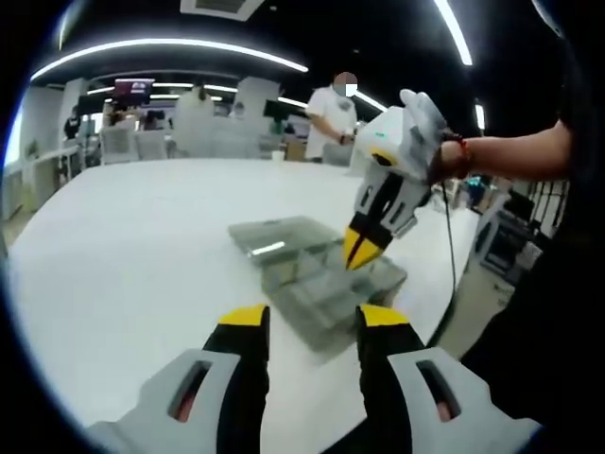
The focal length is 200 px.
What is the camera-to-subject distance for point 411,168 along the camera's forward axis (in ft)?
0.521

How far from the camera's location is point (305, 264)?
252mm

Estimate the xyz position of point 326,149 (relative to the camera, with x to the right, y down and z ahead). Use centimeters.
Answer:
(12.7, -56.5, 155.0)

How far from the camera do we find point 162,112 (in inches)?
120.37

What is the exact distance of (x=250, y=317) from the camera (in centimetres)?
8.7

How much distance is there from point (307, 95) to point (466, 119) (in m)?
3.960

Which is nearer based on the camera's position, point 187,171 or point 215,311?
point 215,311

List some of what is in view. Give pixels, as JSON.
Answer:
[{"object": "clear plastic guide fixture box", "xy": [326, 284]}]

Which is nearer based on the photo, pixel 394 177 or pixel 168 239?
pixel 394 177

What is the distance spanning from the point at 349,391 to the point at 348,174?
1250 millimetres

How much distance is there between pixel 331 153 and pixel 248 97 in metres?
3.793

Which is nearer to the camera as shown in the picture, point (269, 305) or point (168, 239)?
point (269, 305)

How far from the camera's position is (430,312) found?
0.241m

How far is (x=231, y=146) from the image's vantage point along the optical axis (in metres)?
1.141

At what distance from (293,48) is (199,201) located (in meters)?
4.168

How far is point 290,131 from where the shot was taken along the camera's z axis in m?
4.212

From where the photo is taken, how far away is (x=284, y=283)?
25.7cm

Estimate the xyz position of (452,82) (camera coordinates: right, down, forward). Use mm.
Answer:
(2660, -2580, 2380)
